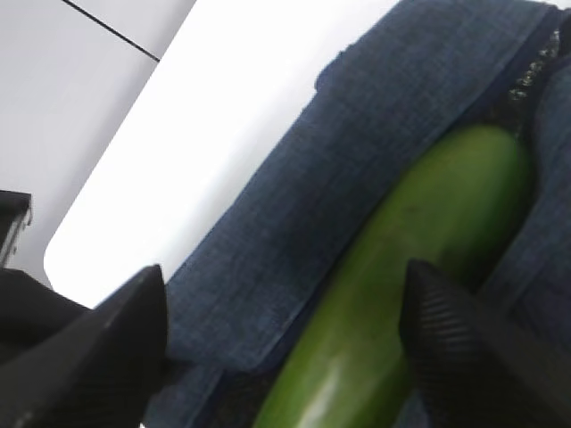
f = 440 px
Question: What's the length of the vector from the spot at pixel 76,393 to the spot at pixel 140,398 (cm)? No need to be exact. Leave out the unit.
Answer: 3

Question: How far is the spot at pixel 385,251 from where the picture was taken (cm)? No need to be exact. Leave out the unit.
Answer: 12

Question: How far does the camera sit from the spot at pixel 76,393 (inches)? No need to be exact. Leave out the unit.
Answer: 3

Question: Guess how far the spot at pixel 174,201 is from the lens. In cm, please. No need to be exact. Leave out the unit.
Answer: 50

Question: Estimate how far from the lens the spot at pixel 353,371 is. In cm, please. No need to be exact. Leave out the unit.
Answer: 12

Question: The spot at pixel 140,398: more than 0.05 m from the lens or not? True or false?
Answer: true

